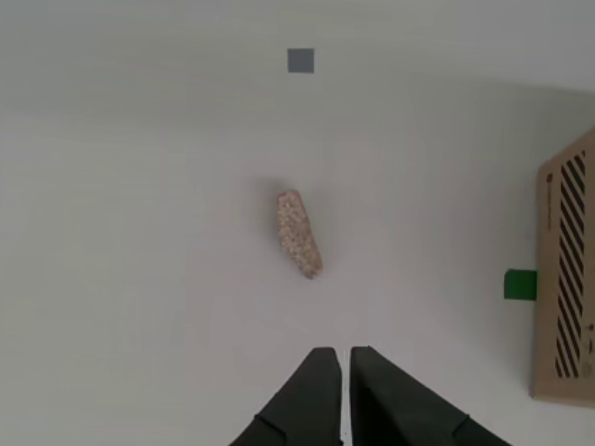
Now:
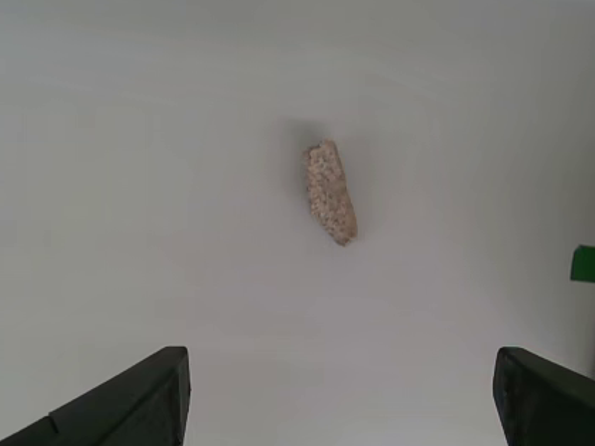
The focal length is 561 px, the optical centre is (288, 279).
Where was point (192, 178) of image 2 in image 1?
[181, 228]
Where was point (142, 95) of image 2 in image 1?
[138, 163]
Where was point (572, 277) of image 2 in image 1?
[506, 296]
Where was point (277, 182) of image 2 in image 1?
[253, 228]
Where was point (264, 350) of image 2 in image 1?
[248, 371]
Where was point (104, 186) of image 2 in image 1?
[106, 238]
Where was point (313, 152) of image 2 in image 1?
[280, 199]
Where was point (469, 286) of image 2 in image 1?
[419, 307]
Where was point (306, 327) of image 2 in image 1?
[283, 350]
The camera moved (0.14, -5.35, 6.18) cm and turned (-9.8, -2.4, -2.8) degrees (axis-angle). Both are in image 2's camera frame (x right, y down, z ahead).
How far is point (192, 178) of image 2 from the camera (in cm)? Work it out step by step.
Match in image 1: (181, 228)
Lens distortion: small
With the camera's turn undone = (181, 228) rotated by (9.8, 2.4, 2.8) degrees = (207, 125)
Disparity in y = 125 - 178 = -53 px
Pixels from centre = 125 - 279 = -154 px
Depth = (focal length · move down - pixels from centre · move ahead) / disparity = (561 · (-5.35) - (-154) · 6.18) / (-53) = (-3001.35 - (-951.72)) / (-53) = -2049.63 / (-53) = 38.7 cm
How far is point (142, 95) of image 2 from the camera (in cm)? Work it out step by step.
Match in image 1: (138, 163)
Lens distortion: small
With the camera's turn undone = (138, 163) rotated by (9.8, 2.4, 2.8) degrees = (164, 53)
Disparity in y = 53 - 95 = -42 px
Pixels from centre = 53 - 279 = -226 px
Depth = (focal length · move down - pixels from centre · move ahead) / disparity = (561 · (-5.35) - (-226) · 6.18) / (-42) = (-3001.35 - (-1396.68)) / (-42) = -1604.67 / (-42) = 38.2 cm
